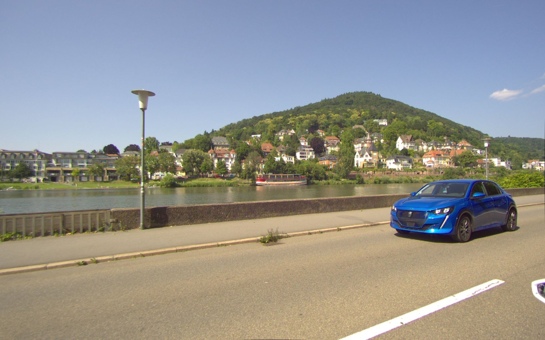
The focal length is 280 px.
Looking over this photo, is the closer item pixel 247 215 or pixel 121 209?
pixel 121 209

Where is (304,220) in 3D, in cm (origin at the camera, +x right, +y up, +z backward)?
(97, -151, -906)

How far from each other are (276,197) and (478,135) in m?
17.0

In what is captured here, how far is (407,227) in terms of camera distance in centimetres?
796

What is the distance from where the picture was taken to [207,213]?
9.34 m

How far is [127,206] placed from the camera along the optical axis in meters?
8.19

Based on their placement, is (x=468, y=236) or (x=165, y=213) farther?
(x=165, y=213)

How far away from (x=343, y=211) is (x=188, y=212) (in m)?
5.92

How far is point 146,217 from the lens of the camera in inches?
331

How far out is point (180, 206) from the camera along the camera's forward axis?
8.94 m

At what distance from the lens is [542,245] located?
5406mm

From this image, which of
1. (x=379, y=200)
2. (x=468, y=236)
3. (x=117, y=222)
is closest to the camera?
(x=468, y=236)

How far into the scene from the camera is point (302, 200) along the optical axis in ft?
37.4

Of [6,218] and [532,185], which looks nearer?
[6,218]

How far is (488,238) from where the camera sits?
6.16 meters

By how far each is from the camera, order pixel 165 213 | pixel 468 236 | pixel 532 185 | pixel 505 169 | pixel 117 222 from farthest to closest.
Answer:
pixel 505 169 → pixel 532 185 → pixel 165 213 → pixel 117 222 → pixel 468 236

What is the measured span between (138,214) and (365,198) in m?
9.75

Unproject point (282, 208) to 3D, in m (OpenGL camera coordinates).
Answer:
(0.29, -1.38, -10.87)

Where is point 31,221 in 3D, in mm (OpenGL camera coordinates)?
(-6166, -1210, -7090)

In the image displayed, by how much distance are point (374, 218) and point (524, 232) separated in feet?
12.6

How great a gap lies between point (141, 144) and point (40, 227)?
10.4 ft

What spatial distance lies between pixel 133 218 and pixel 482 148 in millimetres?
21762

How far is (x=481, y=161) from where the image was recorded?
19001 mm
